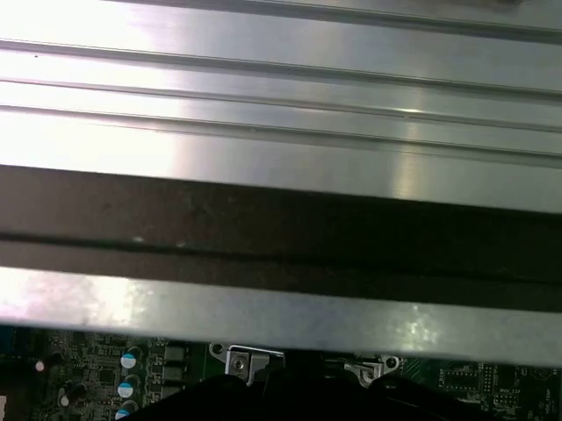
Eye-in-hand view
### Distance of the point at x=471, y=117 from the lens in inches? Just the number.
8.1

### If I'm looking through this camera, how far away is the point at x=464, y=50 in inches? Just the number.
8.1

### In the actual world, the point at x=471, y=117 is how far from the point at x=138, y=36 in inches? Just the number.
8.1

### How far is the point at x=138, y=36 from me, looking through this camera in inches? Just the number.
8.1

